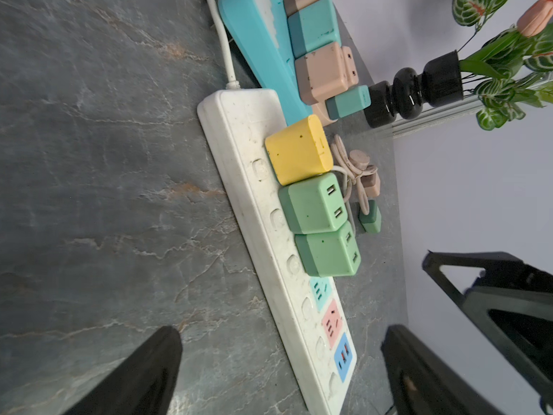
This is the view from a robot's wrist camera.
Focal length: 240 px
what is distance of the spot at pixel (528, 79) to the camera
Use centimetres. Roughly is fine. Use a full sentence.
The distance from the camera to the spot at pixel (528, 79) comes out to 39 cm.
Quick sanity check: the spot at pixel (439, 55) more than 30 cm out from the camera? (Y/N)
Y
In the actual world, the spot at pixel (50, 240) is how far from the spot at pixel (66, 321) (centimetres)? Roughly is fine. Use a full sentence.
The direct distance between the spot at pixel (50, 240) and the spot at pixel (66, 321) works out to 4 cm.
Compute the depth of the spot at pixel (66, 321) in camera coordinates. Use centimetres. Roughly is fine. Use a full sentence.
The scene depth at the spot at pixel (66, 321) is 12 cm.
i need the depth for the spot at pixel (424, 334)
Use centimetres. Roughly is fine. Use a full sentence.
Relative to the camera, the spot at pixel (424, 334) sits at a depth of 63 cm.
Find the depth of the spot at pixel (50, 240). Use centimetres. Roughly is fine. Use a full sentence.
Along the camera's viewing axis, the spot at pixel (50, 240) is 12 cm out.
Give the range difference of the spot at pixel (493, 49) relative to the spot at pixel (224, 51). Use centimetres. Roughly is fine. Use a full sentence.
The additional distance from the camera to the spot at pixel (493, 49), beyond the spot at pixel (224, 51), is 18 cm.
Not the pixel distance, the real one: how far is the spot at pixel (439, 55) from the spot at pixel (528, 79) (centimetres)? Roughly is fine. Use a full sentence.
The distance separating the spot at pixel (439, 55) and the spot at pixel (528, 79) is roughly 27 cm.
